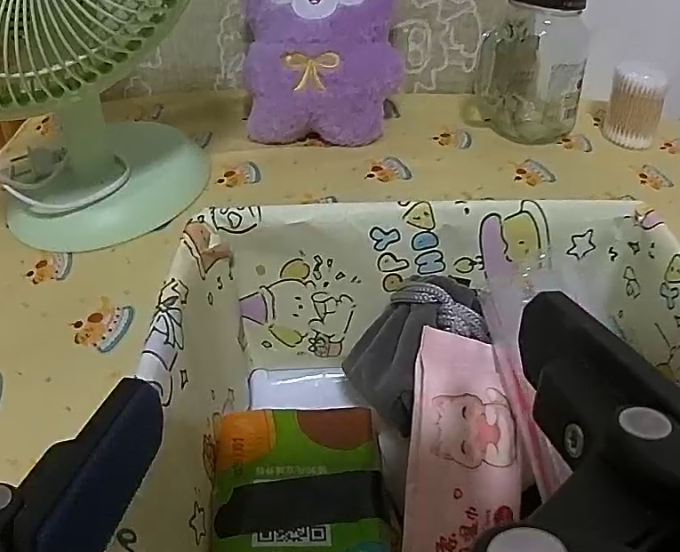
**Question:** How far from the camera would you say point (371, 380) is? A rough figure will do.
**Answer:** 194 mm.

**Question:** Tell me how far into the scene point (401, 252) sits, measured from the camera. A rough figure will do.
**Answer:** 218 mm.

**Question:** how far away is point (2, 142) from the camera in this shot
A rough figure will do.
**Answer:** 520 mm.

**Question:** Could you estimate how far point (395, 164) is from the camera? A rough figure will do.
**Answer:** 437 mm.

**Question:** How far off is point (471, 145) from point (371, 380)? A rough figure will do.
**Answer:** 325 mm.

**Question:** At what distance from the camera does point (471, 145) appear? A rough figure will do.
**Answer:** 461 mm.

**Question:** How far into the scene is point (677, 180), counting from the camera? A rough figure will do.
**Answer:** 417 mm.

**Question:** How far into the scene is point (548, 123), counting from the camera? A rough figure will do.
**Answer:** 448 mm.

